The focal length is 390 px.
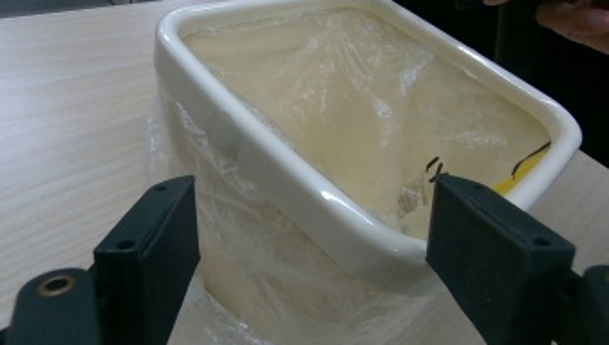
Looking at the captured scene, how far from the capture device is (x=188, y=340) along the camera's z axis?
0.217 metres

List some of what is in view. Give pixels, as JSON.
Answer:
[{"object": "clear bag", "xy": [262, 255]}]

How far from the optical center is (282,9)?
0.214 meters

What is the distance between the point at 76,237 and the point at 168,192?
195mm

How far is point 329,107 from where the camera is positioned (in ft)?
0.830

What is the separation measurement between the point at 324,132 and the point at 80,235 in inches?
6.74

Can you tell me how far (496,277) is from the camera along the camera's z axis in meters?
0.074

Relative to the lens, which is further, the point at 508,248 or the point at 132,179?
the point at 132,179

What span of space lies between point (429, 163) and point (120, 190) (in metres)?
0.212

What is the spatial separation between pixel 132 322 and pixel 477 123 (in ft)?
0.706

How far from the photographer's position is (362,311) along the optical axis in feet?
0.478

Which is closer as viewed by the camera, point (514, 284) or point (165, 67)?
point (514, 284)

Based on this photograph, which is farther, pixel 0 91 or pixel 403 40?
pixel 0 91

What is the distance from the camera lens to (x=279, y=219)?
143mm

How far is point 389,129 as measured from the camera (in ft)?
0.829

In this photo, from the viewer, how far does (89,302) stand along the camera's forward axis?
0.058m

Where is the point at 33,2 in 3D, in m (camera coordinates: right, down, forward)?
(-1.115, -0.700, 1.532)

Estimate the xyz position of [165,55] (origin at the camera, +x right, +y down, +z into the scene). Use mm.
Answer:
(-56, -47, 154)
